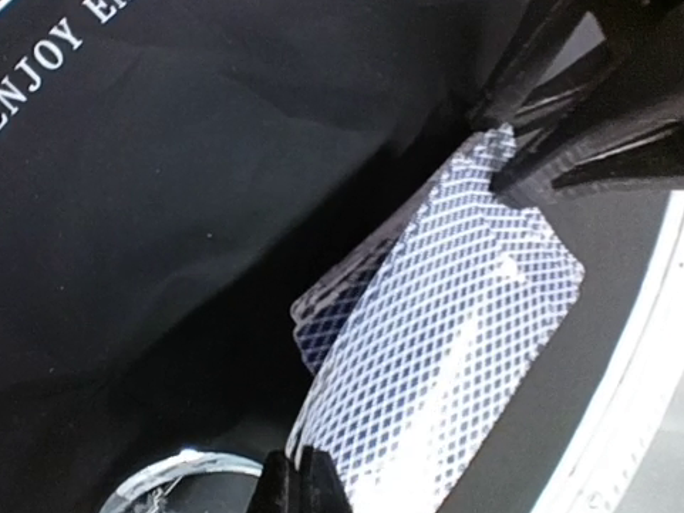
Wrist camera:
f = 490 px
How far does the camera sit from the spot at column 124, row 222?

Maybe 98 mm.

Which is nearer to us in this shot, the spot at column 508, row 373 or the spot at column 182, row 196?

I'd say the spot at column 182, row 196.

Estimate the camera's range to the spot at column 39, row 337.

90 mm.

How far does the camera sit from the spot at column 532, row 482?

It's roughly 188 mm from the lens.

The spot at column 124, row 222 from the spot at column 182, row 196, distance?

I get 15 mm.

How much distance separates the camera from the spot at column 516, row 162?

The spot at column 516, row 162 sits about 128 mm away.

